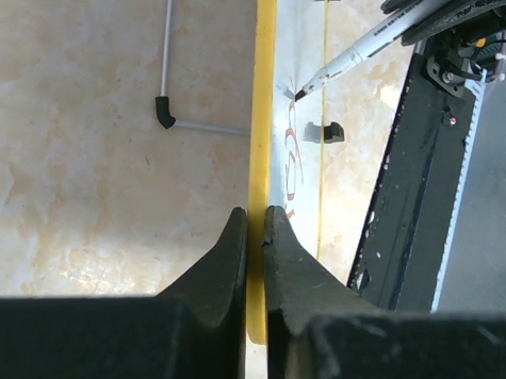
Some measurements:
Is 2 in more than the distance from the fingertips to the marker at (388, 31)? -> no
